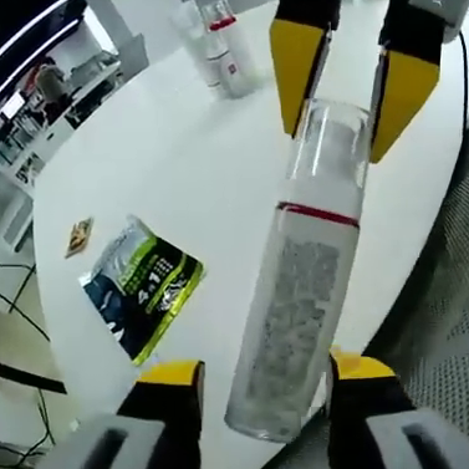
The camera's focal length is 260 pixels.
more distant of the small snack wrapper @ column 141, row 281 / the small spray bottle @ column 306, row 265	The small snack wrapper
